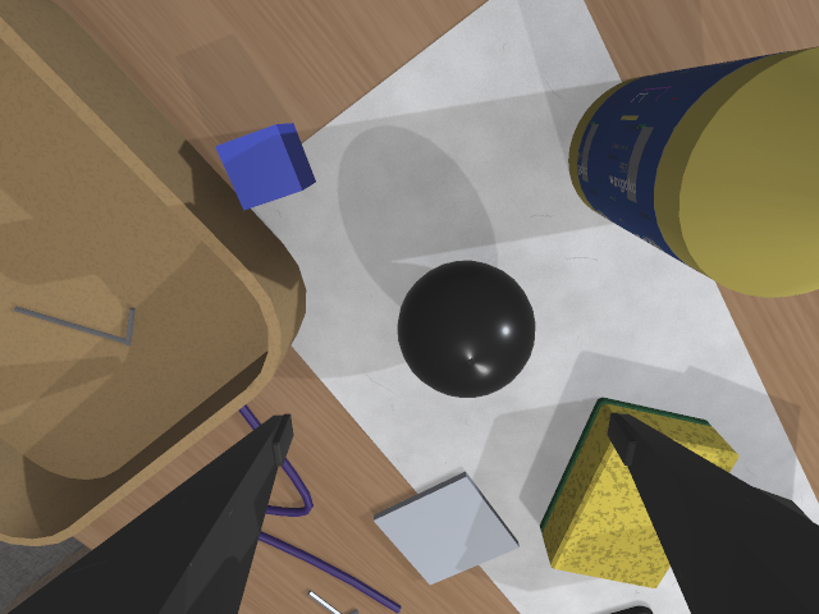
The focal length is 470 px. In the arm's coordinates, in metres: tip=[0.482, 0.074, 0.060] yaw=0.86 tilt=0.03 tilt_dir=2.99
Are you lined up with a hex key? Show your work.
Hex key: at (83, 328)
Spot straight below the gripper: (442, 341)
Offset right in the image ~ -0.201 m
Offset up in the image ~ -0.020 m, ignoring height (the point only appears above the landing spot because of the viewpoint)
Image right, in the arm's axes = (cos(yaw), sin(yaw)) = (cos(0.86), sin(0.86)) = (0.652, 0.758)
Image up, in the arm's axes = (-sin(yaw), cos(yaw)) = (-0.758, 0.652)
Move = offset right * image right + offset up * image up = -0.201 * (0.652, 0.758) + (-0.020) * (-0.758, 0.652) = (-0.116, -0.165) m
Target = tip + move = (0.482, 0.074) + (-0.116, -0.165) = (0.366, -0.091) m
Distance to move = sqrt((-0.116)**2 + (-0.165)**2) = 0.202 m
Lined up (within 0.02 m)? 0.202 >= 0.02, so no
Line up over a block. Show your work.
Block: at (266, 165)
Spot straight below the gripper: (442, 341)
Offset right in the image ~ -0.077 m
Offset up in the image ~ 0.070 m
Image right, in the arm's axes = (cos(yaw), sin(yaw)) = (cos(0.86), sin(0.86)) = (0.652, 0.758)
Image up, in the arm's axes = (-sin(yaw), cos(yaw)) = (-0.758, 0.652)
Move = offset right * image right + offset up * image up = -0.077 * (0.652, 0.758) + 0.070 * (-0.758, 0.652) = (-0.103, -0.013) m
Target = tip + move = (0.482, 0.074) + (-0.103, -0.013) = (0.379, 0.061) m
Distance to move = sqrt((-0.103)**2 + (-0.013)**2) = 0.104 m
Lined up before the move (within 0.02 m)? 0.104 >= 0.02, so no
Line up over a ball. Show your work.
Ball: at (466, 329)
Spot straight below the gripper: (442, 341)
Offset right in the image ~ 0.010 m
Offset up in the image ~ 0.006 m
Image right, in the arm's axes = (cos(yaw), sin(yaw)) = (cos(0.86), sin(0.86)) = (0.652, 0.758)
Image up, in the arm's axes = (-sin(yaw), cos(yaw)) = (-0.758, 0.652)
Move = offset right * image right + offset up * image up = 0.010 * (0.652, 0.758) + 0.006 * (-0.758, 0.652) = (0.002, 0.011) m
Target = tip + move = (0.482, 0.074) + (0.002, 0.011) = (0.484, 0.085) m
Distance to move = sqrt(0.002**2 + 0.011**2) = 0.011 m
Lined up before the move (within 0.02 m)? 0.011 < 0.02, so yes
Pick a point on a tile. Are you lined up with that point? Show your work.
Tile: at (447, 528)
Spot straight below the gripper: (442, 341)
Offset right in the image ~ 0.007 m
Offset up in the image ~ -0.171 m
Image right, in the arm's axes = (cos(yaw), sin(yaw)) = (cos(0.86), sin(0.86)) = (0.652, 0.758)
Image up, in the arm's axes = (-sin(yaw), cos(yaw)) = (-0.758, 0.652)
Move = offset right * image right + offset up * image up = 0.007 * (0.652, 0.758) + (-0.171) * (-0.758, 0.652) = (0.134, -0.106) m
Target = tip + move = (0.482, 0.074) + (0.134, -0.106) = (0.616, -0.032) m
Distance to move = sqrt(0.134**2 + (-0.106)**2) = 0.171 m
Lined up (within 0.02 m)? 0.171 >= 0.02, so no
